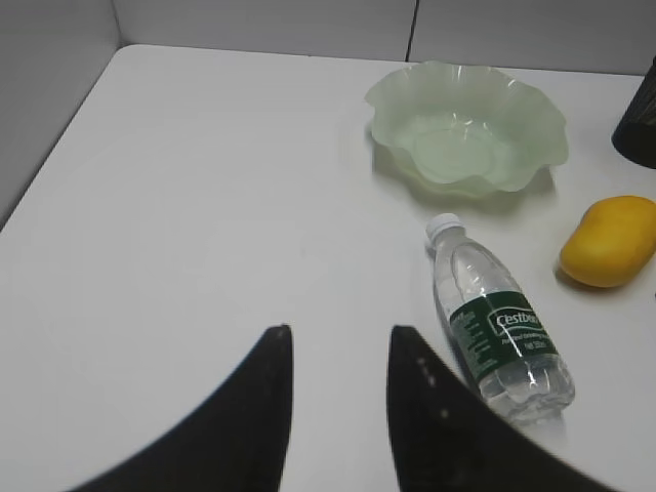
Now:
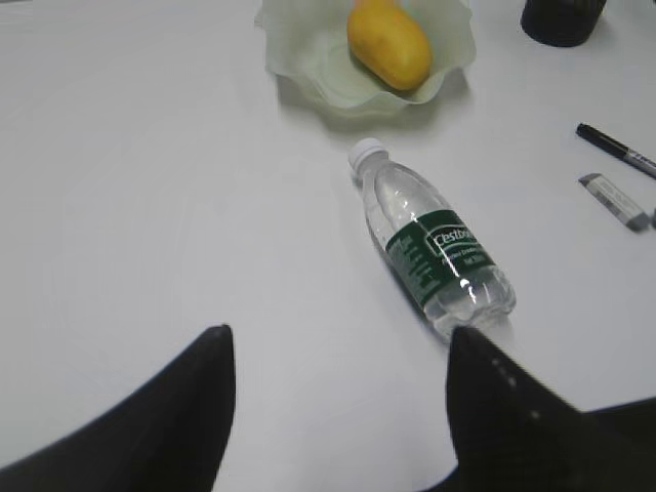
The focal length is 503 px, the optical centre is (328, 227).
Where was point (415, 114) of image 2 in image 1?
[499, 200]
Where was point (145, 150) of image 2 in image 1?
[247, 188]
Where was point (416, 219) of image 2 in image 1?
[485, 296]
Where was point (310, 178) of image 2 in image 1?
[388, 240]
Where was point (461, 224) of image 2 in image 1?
[528, 309]
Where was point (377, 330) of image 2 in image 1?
hidden
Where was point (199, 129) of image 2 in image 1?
[297, 179]
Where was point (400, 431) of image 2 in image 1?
out of view
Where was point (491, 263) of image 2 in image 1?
[554, 352]
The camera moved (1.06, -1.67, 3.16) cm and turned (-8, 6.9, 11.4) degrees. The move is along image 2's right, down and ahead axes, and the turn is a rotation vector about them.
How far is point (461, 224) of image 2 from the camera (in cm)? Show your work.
Same point in image 1: (528, 309)
Lens distortion: small
Without the rotation = (528, 309) rotated by (8, -6.9, -11.4) degrees = (465, 203)
Parallax in y = 203 − 224 = -21 px
Pixels from centre = 203 − 227 = -24 px
Depth = (focal length × move down − pixels from centre × move ahead) / parallax = (503 × (-1.67) − (-24) × 3.16) / (-21) = (-840.01 − (-75.84)) / (-21) = -764.17 / (-21) = 36.4 cm
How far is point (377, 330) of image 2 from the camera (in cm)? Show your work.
Same point in image 1: hidden, so can't triangulate
Depth ≈ 36.5 cm
